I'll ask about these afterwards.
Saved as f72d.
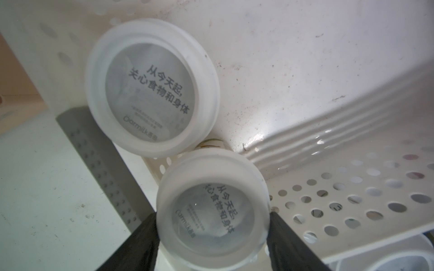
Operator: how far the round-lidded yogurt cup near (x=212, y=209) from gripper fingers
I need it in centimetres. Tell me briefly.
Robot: Looks like 1.4 centimeters.
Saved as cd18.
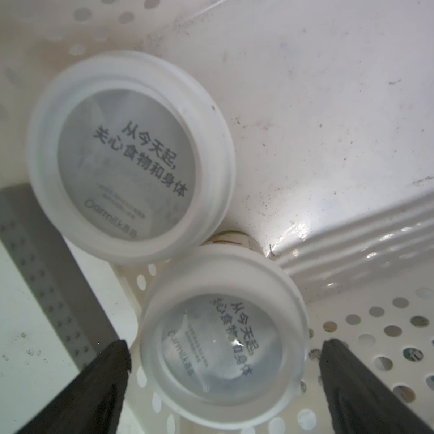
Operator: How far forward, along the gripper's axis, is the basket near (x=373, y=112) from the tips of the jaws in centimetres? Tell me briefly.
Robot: 9.2 centimeters in the pointing direction.
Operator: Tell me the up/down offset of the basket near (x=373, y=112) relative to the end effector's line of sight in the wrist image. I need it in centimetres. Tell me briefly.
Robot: Offset is 7.3 centimeters up.
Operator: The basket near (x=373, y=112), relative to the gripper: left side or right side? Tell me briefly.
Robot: Pretty sure it's right.
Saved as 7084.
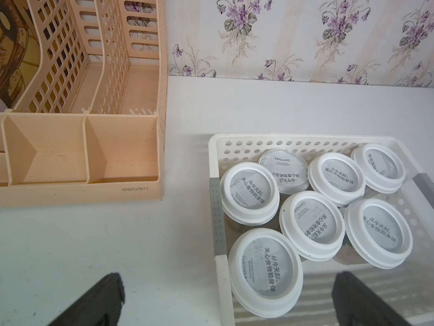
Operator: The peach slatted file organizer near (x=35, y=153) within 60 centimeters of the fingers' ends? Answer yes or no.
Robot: Yes.
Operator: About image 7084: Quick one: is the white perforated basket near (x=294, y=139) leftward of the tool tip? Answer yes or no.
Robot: No.
